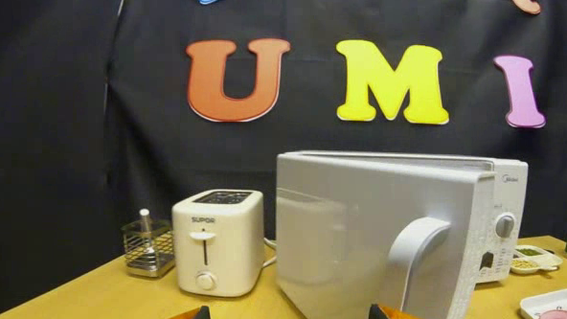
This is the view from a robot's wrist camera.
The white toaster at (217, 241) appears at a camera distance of 39 cm.
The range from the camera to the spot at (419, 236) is 15 cm.
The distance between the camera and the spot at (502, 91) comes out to 74 cm.
